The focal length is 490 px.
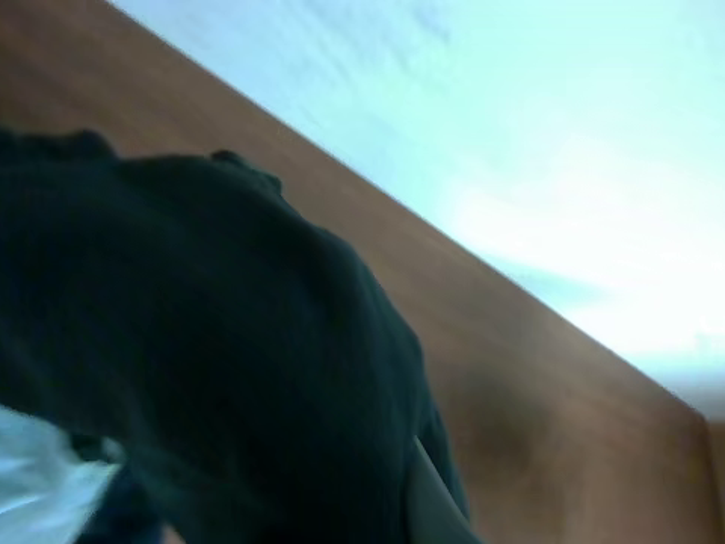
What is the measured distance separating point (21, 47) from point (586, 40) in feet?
1.280

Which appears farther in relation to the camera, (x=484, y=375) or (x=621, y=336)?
(x=621, y=336)

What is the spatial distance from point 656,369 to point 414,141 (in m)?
0.677

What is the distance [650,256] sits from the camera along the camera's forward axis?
0.564 m

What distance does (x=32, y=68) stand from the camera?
1.083 feet

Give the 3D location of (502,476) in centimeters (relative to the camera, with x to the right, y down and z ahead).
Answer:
(15.4, 22.5, 53.5)

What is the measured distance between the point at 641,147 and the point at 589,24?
0.138 metres

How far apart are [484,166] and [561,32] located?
15.0 cm

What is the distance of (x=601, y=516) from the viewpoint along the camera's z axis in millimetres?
650

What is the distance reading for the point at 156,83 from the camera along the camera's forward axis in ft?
1.271

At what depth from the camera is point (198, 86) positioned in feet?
1.355

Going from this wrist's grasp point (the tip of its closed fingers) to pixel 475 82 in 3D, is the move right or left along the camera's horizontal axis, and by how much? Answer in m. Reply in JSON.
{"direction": "right", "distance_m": 0.090}

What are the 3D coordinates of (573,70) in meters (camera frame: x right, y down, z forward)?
(0.162, -0.155, 0.371)

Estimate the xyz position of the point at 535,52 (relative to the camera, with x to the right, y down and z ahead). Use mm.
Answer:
(130, -165, 363)

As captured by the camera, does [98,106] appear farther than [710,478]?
No

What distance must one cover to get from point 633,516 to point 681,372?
281 mm

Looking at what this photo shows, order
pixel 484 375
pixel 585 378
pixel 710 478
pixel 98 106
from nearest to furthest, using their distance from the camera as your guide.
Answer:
pixel 98 106 < pixel 484 375 < pixel 585 378 < pixel 710 478

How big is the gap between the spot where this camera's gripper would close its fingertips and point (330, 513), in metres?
0.034

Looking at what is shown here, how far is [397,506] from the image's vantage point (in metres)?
0.063

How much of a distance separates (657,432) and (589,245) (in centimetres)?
49.6

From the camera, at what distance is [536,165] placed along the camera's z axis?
464 millimetres

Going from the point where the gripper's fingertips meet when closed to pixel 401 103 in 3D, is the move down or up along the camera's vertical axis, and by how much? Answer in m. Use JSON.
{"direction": "up", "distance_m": 0.180}

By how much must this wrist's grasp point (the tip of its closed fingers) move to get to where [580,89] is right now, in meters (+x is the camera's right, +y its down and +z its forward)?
(0.172, -0.179, 0.289)

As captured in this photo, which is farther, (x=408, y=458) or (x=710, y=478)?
(x=710, y=478)

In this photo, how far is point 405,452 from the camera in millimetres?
77

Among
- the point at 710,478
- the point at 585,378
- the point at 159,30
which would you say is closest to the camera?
the point at 159,30

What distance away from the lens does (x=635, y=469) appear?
75.2 centimetres
